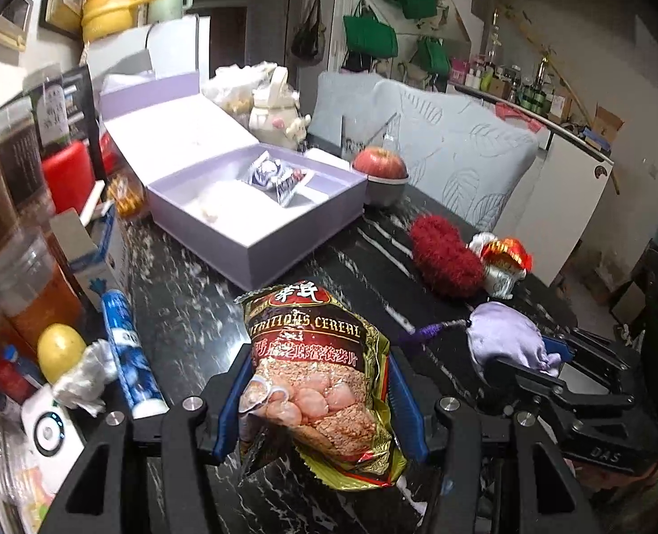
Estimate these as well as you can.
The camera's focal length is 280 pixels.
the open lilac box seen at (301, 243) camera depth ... 29 cm
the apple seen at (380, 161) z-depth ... 37 cm
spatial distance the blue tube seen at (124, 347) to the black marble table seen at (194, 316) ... 8 cm
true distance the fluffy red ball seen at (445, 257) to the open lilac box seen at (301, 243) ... 15 cm
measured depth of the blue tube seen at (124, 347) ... 16 cm
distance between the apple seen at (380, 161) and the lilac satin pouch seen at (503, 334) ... 30 cm
